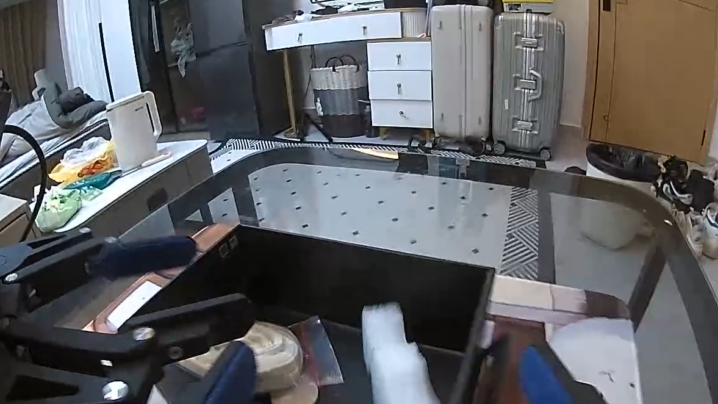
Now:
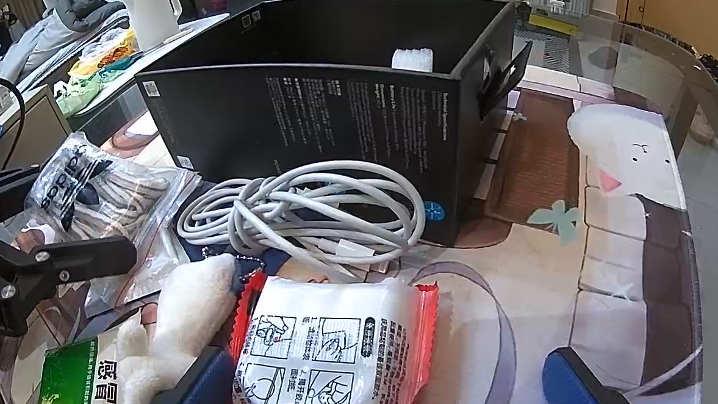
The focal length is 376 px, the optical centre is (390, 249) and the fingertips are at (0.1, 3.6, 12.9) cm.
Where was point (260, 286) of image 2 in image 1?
out of view
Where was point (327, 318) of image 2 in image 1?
out of view
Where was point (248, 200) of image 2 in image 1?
out of view
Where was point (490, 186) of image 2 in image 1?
out of view
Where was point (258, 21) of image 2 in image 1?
[234, 248]
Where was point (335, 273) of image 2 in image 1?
out of view
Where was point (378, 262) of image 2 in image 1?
out of view
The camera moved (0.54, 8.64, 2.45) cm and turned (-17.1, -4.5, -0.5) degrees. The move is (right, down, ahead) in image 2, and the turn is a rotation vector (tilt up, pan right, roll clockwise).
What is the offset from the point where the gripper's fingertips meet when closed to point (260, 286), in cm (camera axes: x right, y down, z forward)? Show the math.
In image 1: out of view, so can't triangulate
Depth ~ 12.8 cm
Right of the camera ~ -4.6 cm
Down from the camera ~ 1.3 cm
From the fingertips = (right, down, depth) - fingertips = (-4.6, 1.3, 12.8) - (0.1, 3.6, 12.9) = (-4.7, -2.3, -0.1) cm
If I closed now, would that point be between the fingertips? no
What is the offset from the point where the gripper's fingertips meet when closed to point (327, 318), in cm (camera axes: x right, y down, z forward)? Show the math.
In image 1: out of view, so can't triangulate
Depth ~ 11.0 cm
Right of the camera = (x - centre x) * depth / focal length = (327 - 390) * 11.0 / 376 = -1.8 cm
Down from the camera = (y - centre y) * depth / focal length = (318 - 249) * 11.0 / 376 = 2.0 cm
From the fingertips = (right, down, depth) - fingertips = (-1.8, 2.0, 11.0) - (0.1, 3.6, 12.9) = (-1.9, -1.6, -1.9) cm
If I closed now, would that point be between the fingertips? no
